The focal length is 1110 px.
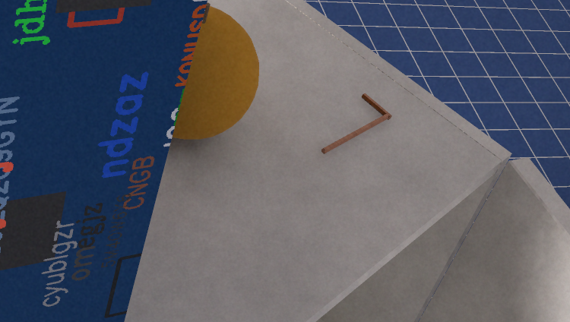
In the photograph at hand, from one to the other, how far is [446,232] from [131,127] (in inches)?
14.90

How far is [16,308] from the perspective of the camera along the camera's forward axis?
0.317 metres

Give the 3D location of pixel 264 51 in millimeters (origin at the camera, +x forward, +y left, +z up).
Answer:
(601, 11, 60)

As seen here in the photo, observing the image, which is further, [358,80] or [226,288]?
[358,80]

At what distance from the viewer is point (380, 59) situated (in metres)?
0.621

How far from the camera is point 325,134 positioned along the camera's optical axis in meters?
0.565

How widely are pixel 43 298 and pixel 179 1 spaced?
108 mm

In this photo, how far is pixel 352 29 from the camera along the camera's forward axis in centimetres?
168.9

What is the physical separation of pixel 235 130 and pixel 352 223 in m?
0.077

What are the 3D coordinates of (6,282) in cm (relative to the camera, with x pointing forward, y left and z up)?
(30.6, 7.7, -3.4)

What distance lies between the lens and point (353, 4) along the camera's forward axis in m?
1.738

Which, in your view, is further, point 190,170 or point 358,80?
point 358,80

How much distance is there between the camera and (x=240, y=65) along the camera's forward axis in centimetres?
50.5

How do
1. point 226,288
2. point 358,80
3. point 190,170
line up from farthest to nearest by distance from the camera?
point 358,80, point 190,170, point 226,288

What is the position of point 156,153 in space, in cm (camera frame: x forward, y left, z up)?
(29.4, 3.4, 0.2)

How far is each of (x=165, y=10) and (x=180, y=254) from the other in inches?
9.46

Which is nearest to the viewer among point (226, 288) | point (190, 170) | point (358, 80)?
point (226, 288)

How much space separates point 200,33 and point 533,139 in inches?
46.58

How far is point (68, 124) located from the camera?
271 mm

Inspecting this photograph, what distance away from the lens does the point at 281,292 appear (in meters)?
0.484

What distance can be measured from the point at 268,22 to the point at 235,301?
0.201 meters

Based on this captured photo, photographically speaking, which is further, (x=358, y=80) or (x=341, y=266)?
(x=358, y=80)

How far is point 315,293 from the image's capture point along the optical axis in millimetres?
489
